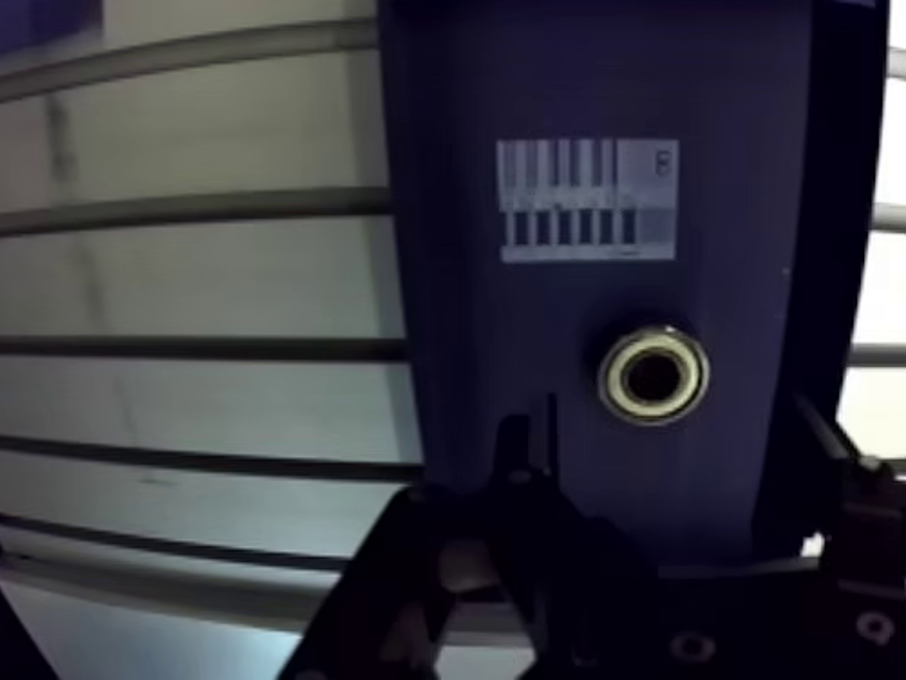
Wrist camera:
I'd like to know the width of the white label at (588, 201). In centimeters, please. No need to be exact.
Approximately 4 centimeters.
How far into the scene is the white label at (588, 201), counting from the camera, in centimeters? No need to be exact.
The white label at (588, 201) sits about 19 centimeters away.
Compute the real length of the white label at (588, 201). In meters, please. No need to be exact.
I make the white label at (588, 201) about 0.05 meters.
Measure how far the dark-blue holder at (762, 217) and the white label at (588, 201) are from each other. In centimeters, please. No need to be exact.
It comes to 5 centimeters.
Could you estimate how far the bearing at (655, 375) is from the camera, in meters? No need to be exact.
I'd estimate 0.21 meters.
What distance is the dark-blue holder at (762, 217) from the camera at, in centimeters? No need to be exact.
It's 19 centimeters away.
